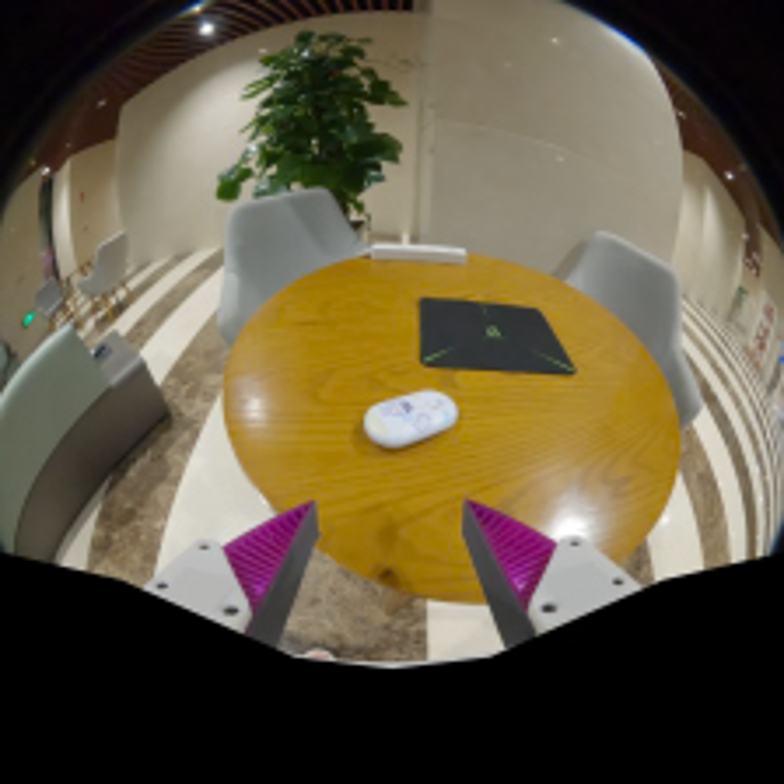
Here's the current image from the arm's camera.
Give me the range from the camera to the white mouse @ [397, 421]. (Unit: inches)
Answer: 12.4 in
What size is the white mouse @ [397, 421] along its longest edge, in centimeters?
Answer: 10.3 cm
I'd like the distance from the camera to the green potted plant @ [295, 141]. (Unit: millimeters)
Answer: 1109 mm
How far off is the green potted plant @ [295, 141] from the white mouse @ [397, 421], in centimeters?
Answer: 161.6 cm
